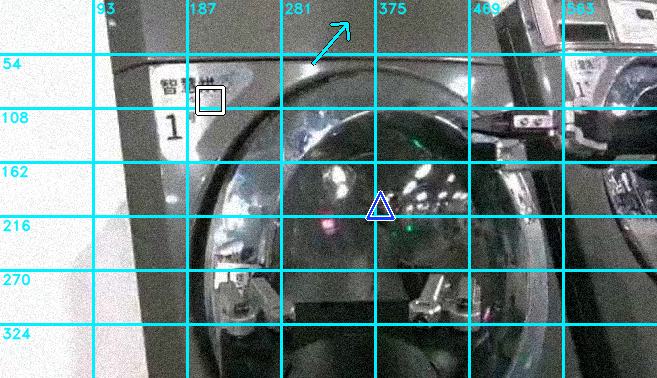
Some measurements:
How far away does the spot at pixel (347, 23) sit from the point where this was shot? Approx. 20.7 in.
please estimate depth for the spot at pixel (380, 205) Approx. 19.1 in.
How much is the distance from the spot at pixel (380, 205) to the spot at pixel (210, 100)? Approx. 10.6 in.
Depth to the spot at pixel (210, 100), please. Approx. 17.1 in.
